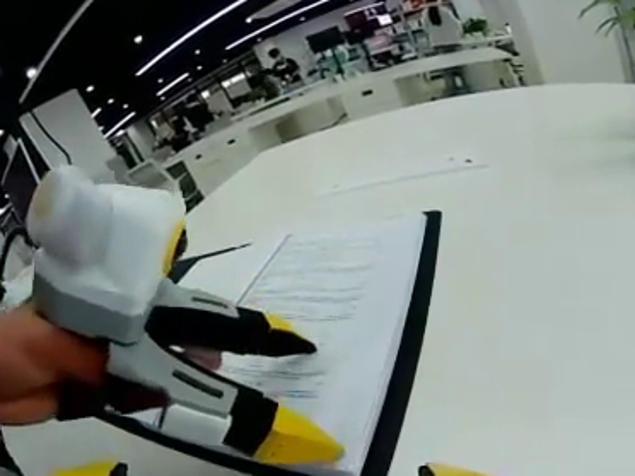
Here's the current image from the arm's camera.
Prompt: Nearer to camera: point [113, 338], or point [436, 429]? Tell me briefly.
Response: The closer one is point [113, 338].

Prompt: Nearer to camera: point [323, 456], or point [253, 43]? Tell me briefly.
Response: The closer one is point [323, 456].

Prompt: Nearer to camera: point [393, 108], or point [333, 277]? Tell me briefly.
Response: The closer one is point [333, 277].

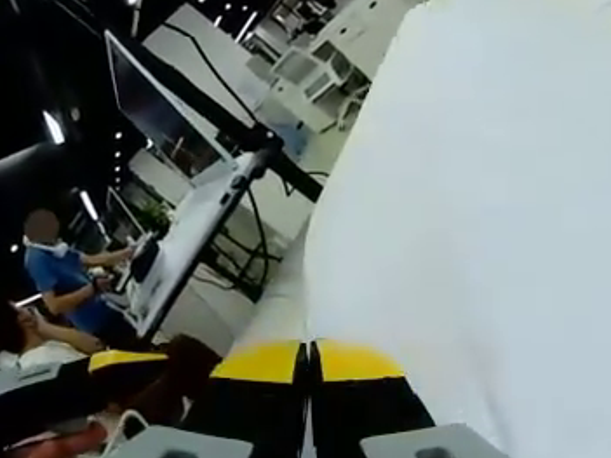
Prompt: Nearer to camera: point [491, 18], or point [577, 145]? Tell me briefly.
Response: The closer one is point [577, 145].

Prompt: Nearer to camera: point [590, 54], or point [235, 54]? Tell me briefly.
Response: The closer one is point [590, 54].

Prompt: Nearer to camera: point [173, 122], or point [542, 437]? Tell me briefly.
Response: The closer one is point [542, 437].

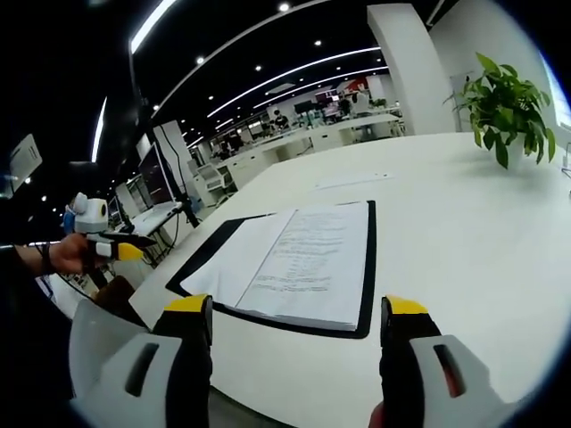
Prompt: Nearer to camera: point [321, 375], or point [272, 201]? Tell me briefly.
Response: The closer one is point [321, 375].

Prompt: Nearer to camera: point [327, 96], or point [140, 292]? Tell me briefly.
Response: The closer one is point [140, 292].

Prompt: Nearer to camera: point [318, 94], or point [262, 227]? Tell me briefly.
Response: The closer one is point [262, 227].

